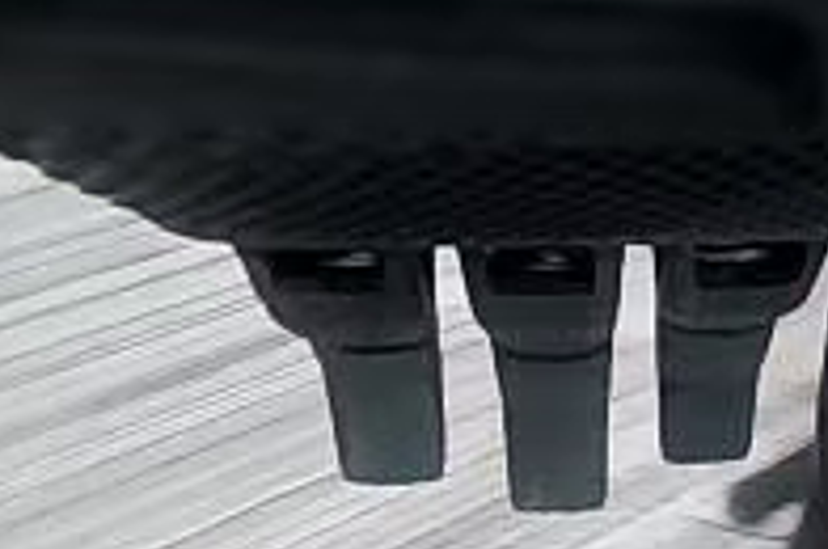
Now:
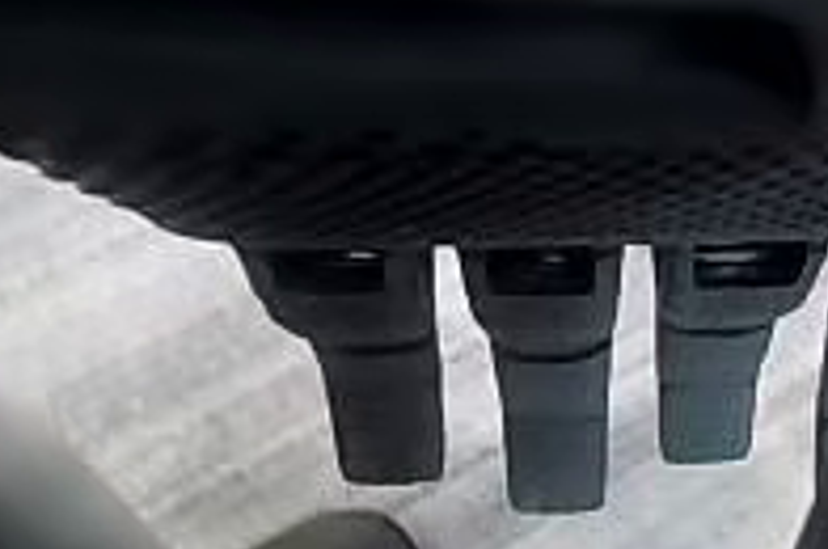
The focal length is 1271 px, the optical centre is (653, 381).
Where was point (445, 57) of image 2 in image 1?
on the gripper
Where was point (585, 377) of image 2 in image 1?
on the gripper
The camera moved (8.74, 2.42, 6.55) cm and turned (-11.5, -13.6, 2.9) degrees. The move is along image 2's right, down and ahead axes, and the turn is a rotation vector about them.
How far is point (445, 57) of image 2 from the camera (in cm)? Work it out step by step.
Match in image 1: it moves with the camera, so can't triangulate
Estimated depth ≈ 6.1 cm
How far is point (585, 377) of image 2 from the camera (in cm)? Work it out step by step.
Match in image 1: it moves with the camera, so can't triangulate
Estimated depth ≈ 15.5 cm
